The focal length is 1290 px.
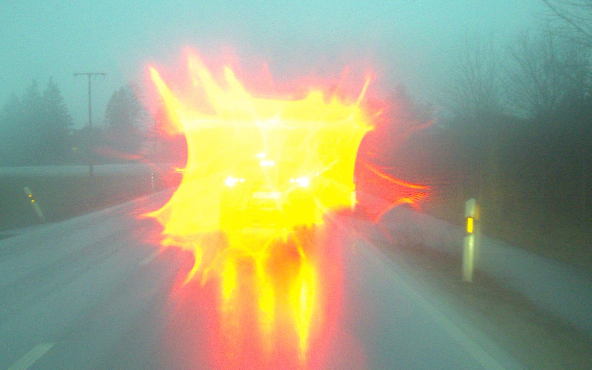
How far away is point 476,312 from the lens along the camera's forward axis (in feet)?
44.8

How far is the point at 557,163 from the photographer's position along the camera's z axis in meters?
37.9

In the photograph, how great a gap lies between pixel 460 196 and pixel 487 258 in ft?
2.81

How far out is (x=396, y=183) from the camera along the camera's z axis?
36.7 metres

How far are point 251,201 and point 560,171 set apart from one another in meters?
14.7

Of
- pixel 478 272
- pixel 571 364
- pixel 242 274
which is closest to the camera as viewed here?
pixel 571 364

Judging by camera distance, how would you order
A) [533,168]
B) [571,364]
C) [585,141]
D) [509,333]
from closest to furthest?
[571,364], [509,333], [585,141], [533,168]

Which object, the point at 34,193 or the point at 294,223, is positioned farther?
the point at 34,193

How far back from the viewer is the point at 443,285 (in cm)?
1632

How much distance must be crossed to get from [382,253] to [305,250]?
198 centimetres

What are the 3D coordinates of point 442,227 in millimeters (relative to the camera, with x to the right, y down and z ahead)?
(1876, 543, 16509)

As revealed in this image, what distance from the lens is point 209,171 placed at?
22435 mm

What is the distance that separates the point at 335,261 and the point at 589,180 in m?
11.1

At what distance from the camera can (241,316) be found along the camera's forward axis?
22451 millimetres

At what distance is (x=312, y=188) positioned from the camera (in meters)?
22.5

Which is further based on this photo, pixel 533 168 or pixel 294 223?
pixel 533 168

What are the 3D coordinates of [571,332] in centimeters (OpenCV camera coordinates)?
(273, 145, 1280)

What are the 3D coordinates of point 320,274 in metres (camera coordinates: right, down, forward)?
(0.42, 1.56, 22.61)

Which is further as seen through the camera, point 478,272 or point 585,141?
point 585,141

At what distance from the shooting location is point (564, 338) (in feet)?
40.6

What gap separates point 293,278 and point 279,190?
61.3 inches

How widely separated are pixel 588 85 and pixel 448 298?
18.1 metres

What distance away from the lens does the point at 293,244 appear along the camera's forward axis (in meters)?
22.5
